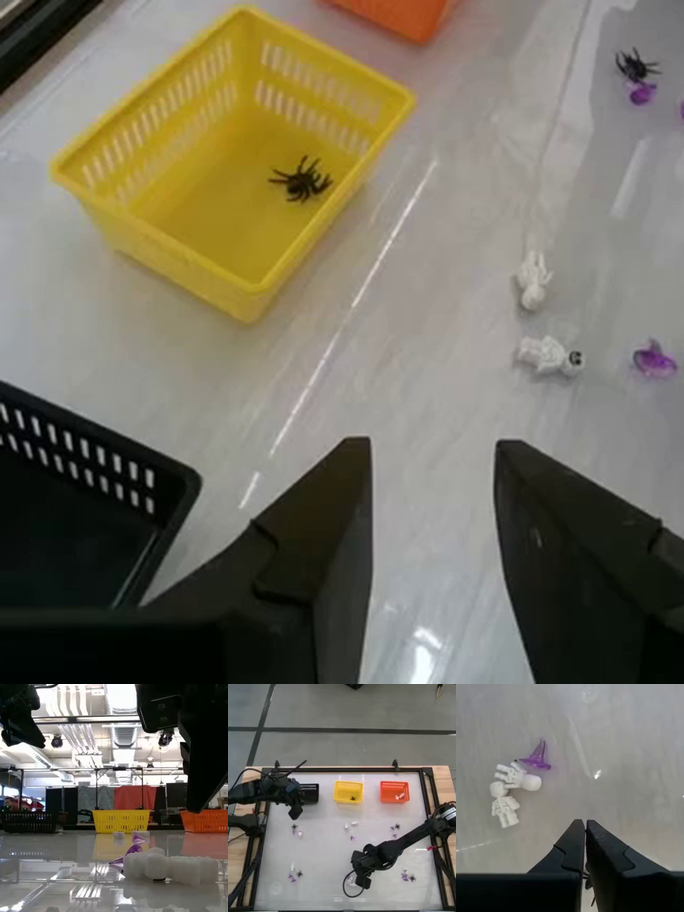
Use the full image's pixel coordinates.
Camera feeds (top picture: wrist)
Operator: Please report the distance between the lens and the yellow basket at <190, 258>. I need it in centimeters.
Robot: roughly 29.6 centimeters
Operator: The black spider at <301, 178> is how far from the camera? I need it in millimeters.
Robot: roughly 385 millimeters
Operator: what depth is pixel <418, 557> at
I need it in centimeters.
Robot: roughly 30.0 centimeters
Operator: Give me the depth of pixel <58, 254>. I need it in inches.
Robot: roughly 13.7 inches
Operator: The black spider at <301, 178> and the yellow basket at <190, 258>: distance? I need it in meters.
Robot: roughly 0.113 meters
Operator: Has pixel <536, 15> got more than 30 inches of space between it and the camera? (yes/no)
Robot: no
